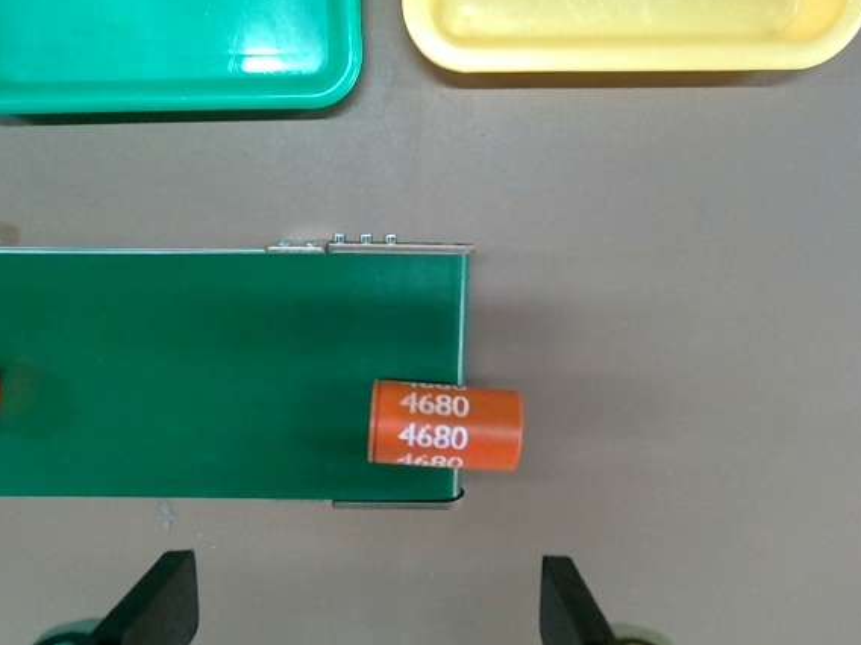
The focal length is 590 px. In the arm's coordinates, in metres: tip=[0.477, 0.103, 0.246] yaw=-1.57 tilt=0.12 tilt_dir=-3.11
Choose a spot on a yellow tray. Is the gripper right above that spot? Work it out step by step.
Yellow tray: at (467, 29)
Going straight down, the gripper lands at: (387, 408)
Gap right in the image ≈ 0.050 m
Gap up in the image ≈ 0.207 m
Image right, in the arm's axes = (cos(yaw), sin(yaw)) = (cos(-1.57), sin(-1.57)) = (0.001, -1.000)
Image up, in the arm's axes = (-sin(yaw), cos(yaw)) = (1.000, 0.001)
Move = gap right × image right + gap up × image up = 0.050 × (0.001, -1.000) + 0.207 × (1.000, 0.001) = (0.207, -0.050) m
Goal = tip + move = (0.477, 0.103) + (0.207, -0.050) = (0.684, 0.053) m
Distance to move = √(0.207² + (-0.050)²) = 0.213 m
Lined up (within 0.02 m)? 0.213 ≥ 0.02, so no
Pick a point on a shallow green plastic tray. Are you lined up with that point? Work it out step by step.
Shallow green plastic tray: at (6, 52)
Going straight down, the gripper lands at: (387, 408)
Gap right in the image ≈ -0.230 m
Gap up in the image ≈ 0.198 m
Image right, in the arm's axes = (cos(yaw), sin(yaw)) = (cos(-1.57), sin(-1.57)) = (0.001, -1.000)
Image up, in the arm's axes = (-sin(yaw), cos(yaw)) = (1.000, 0.001)
Move = gap right × image right + gap up × image up = -0.230 × (0.001, -1.000) + 0.198 × (1.000, 0.001) = (0.198, 0.230) m
Goal = tip + move = (0.477, 0.103) + (0.198, 0.230) = (0.675, 0.333) m
Distance to move = √(0.198² + 0.230²) = 0.303 m
Lined up (within 0.02 m)? 0.303 ≥ 0.02, so no
